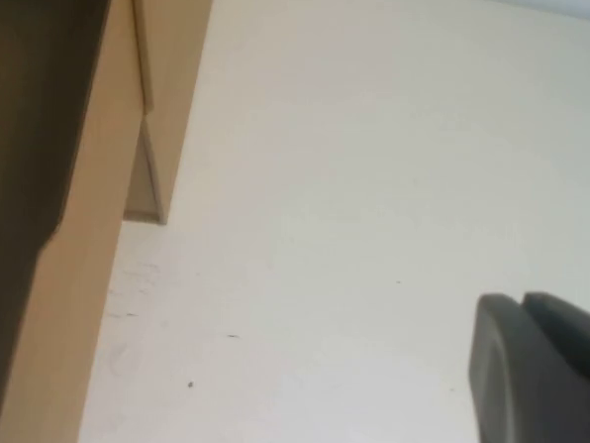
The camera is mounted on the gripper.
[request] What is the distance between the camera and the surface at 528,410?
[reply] 7.5 cm
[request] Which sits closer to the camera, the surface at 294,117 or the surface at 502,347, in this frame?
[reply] the surface at 502,347
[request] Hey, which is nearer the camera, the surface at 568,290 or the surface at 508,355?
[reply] the surface at 508,355
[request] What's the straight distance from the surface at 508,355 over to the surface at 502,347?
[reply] 0.5 cm
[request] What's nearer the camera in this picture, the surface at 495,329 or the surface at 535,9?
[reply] the surface at 495,329
